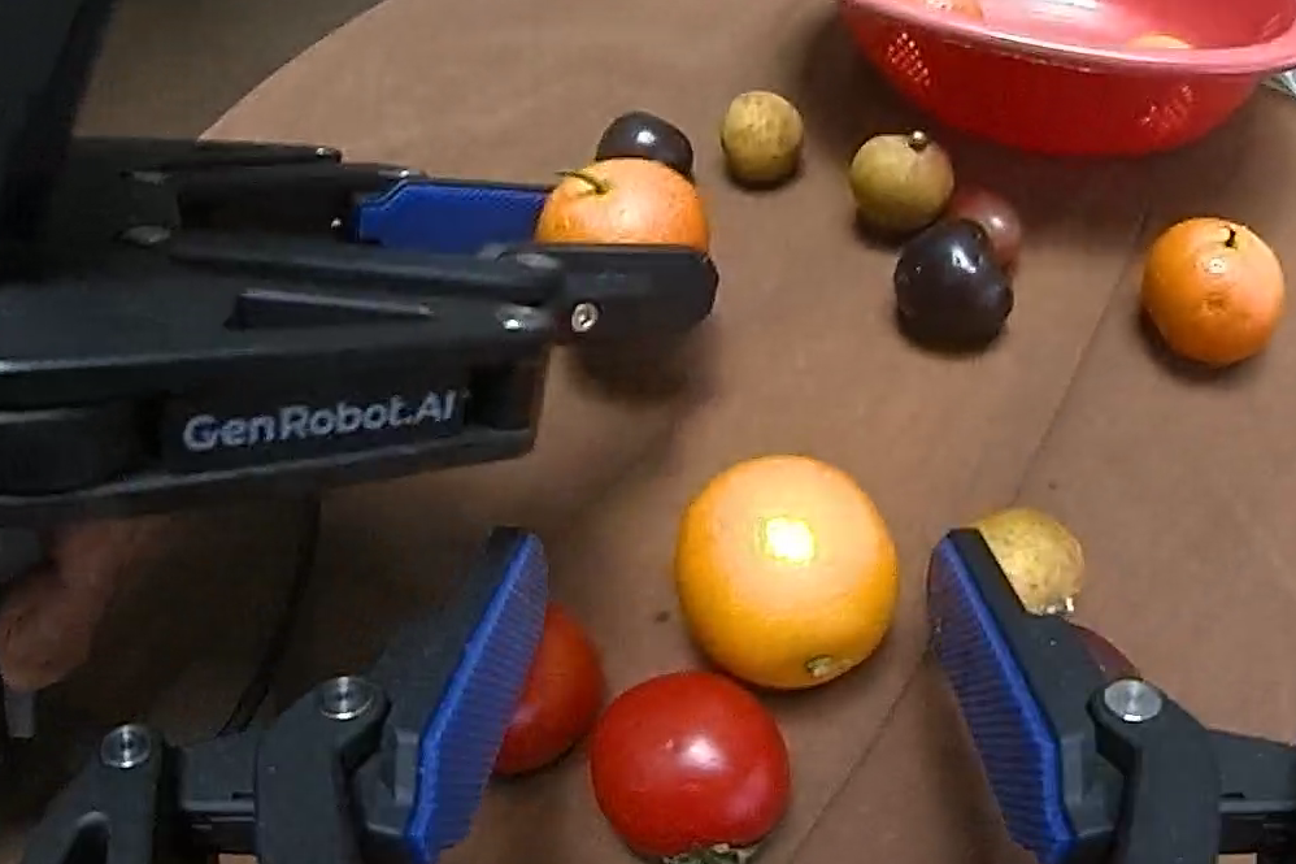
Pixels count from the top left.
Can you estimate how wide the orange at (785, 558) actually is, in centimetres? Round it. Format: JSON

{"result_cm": 4}

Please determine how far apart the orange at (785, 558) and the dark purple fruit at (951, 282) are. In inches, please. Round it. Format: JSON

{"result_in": 3}

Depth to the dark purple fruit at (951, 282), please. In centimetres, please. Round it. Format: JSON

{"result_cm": 18}

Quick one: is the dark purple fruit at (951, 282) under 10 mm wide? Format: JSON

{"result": false}

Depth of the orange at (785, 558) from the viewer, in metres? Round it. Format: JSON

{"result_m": 0.12}

